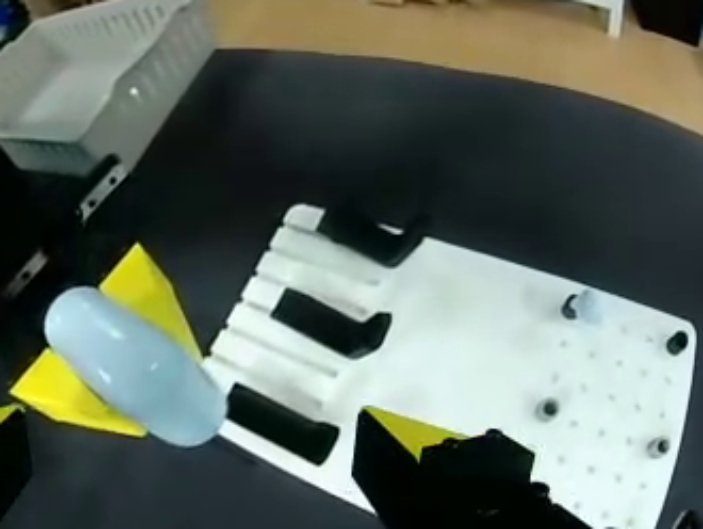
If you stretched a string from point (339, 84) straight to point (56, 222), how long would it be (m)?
About 0.288 m
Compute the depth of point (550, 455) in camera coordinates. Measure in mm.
About 211 mm
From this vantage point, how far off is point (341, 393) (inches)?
About 9.6 in
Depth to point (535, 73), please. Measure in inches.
About 54.4 in
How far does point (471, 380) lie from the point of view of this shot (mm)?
About 238 mm
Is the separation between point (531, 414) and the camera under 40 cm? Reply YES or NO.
YES
